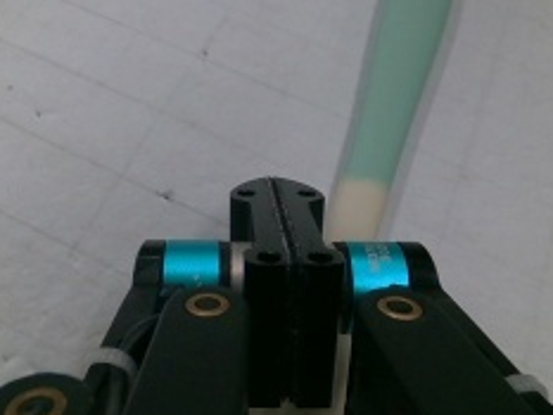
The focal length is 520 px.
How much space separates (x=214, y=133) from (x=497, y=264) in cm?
7.1

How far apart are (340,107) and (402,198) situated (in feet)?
0.090

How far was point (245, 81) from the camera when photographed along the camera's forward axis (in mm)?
131

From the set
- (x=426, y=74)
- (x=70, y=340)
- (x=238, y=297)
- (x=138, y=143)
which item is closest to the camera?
(x=238, y=297)

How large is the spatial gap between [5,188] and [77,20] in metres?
0.051

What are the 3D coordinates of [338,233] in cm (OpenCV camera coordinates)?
(1.2, 0.5, 10.3)

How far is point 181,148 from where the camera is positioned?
0.393 feet

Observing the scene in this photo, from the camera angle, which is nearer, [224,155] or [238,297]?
[238,297]

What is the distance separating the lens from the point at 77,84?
0.122 m

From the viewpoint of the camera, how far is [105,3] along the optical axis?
0.134m

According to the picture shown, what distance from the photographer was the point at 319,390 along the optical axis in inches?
3.21

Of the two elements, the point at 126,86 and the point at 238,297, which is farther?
the point at 126,86

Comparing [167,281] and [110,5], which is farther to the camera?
[110,5]

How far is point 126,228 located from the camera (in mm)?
109

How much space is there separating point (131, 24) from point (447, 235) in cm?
9.5

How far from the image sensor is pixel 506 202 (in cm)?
12.8

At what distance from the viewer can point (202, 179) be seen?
0.117m

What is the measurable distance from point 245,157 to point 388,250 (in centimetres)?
4.9

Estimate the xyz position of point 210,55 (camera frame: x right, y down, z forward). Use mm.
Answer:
(-18, -40, 132)

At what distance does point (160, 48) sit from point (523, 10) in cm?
10.6

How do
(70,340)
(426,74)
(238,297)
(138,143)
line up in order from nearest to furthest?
1. (238,297)
2. (70,340)
3. (138,143)
4. (426,74)

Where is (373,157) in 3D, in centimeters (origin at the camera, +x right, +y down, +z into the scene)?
(2.3, -1.2, 12.7)

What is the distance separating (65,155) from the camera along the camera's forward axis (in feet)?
0.375
